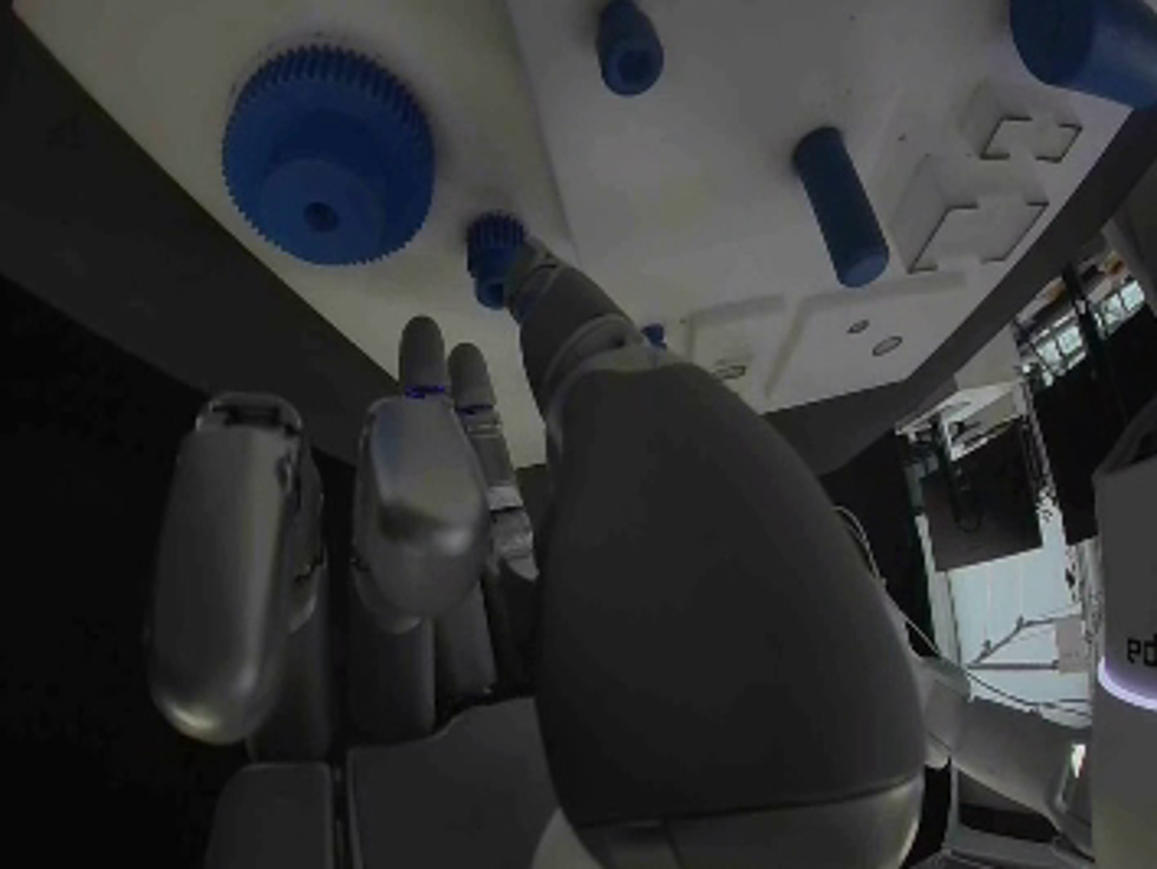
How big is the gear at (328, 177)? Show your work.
True span ≈ 5.2 cm
Edges: (328, 47), (328, 266)
Apparent span = 266 − 47 = 219 px
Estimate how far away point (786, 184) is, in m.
0.123
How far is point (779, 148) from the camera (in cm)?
11.2
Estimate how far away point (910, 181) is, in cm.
13.8
